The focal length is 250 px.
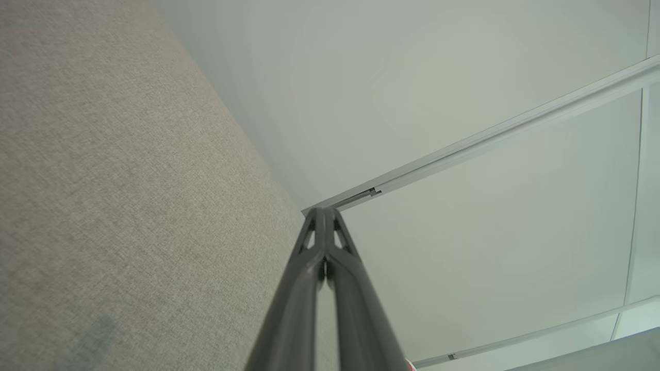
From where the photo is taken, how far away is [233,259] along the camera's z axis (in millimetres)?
232

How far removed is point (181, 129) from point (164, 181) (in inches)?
2.62

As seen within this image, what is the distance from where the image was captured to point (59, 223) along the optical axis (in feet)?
0.420

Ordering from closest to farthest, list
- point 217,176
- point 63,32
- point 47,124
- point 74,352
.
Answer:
point 74,352 < point 47,124 < point 63,32 < point 217,176

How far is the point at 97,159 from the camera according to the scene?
15.8cm

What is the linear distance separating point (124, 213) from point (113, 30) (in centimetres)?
17.6

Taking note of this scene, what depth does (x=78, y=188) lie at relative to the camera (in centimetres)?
14.2

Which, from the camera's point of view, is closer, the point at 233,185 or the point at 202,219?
the point at 202,219

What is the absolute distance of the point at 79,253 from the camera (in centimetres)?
13.1

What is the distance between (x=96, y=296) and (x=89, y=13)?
22.7cm

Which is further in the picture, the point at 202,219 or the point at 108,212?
the point at 202,219

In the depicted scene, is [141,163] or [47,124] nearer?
[47,124]

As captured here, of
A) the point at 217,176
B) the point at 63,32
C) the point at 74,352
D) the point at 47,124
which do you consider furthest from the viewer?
the point at 217,176

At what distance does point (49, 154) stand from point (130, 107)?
7.6cm

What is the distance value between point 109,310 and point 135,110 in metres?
0.149

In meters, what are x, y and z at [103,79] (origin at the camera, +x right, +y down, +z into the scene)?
(-0.171, -0.077, 0.185)

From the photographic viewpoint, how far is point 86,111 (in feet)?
0.537

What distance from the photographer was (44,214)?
4.87 inches

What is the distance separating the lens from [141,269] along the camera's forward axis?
0.515 feet

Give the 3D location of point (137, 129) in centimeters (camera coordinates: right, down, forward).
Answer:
(-15.0, -4.0, 19.5)

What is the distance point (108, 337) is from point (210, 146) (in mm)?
187

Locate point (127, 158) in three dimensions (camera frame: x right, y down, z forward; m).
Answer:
(-0.144, -0.016, 0.177)

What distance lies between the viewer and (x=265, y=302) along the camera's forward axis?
0.246 meters
